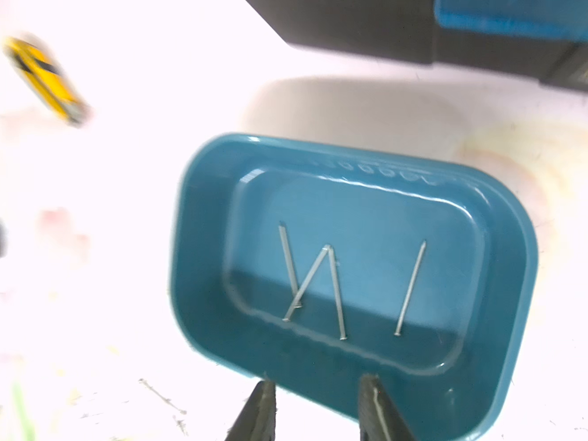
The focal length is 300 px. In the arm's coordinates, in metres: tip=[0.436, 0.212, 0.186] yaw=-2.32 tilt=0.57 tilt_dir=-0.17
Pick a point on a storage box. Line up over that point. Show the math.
Storage box: at (508, 288)
Spot straight below the gripper: (380, 292)
Error right in the picture ≈ 0.080 m
Error up in the picture ≈ 0.018 m
Picture right, in the arm's axes = (cos(yaw), sin(yaw)) = (cos(-2.32), sin(-2.32)) = (-0.681, -0.732)
Picture up, in the arm's axes = (-sin(yaw), cos(yaw)) = (0.732, -0.681)
Move = error right × picture right + error up × picture up = 0.080 × (-0.681, -0.732) + 0.018 × (0.732, -0.681) = (-0.041, -0.071) m
New position = tip + move = (0.436, 0.212) + (-0.041, -0.071) = (0.395, 0.141) m
Distance to move = √((-0.041)² + (-0.071)²) = 0.082 m
Already lined up (within 0.02 m)? 0.082 ≥ 0.02, so no
